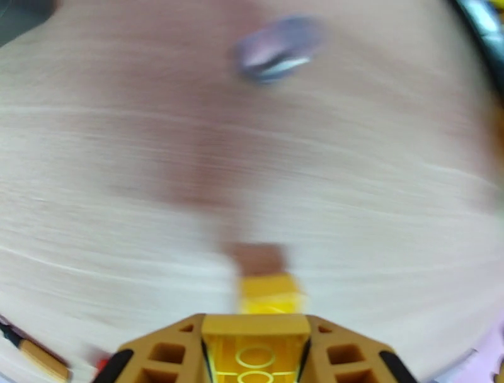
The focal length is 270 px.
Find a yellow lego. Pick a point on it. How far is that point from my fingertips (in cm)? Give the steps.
Where the fingertips would meet: at (260, 326), depth ≈ 9.0 cm
Yellow lego: at (264, 294), depth ≈ 12.7 cm
Ahead = object depth − fingertip depth = 12.7 − 9.0 = 3.7 cm
Right of the fingertips ≈ 0.3 cm
Down from the fingertips ≈ 0.1 cm
Distance = √(ahead² + right² + down²) = √(3.7² + 0.3² + 0.1²) = 3.7 cm
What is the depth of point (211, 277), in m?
0.138
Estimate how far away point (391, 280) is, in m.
0.170
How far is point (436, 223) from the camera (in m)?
0.160
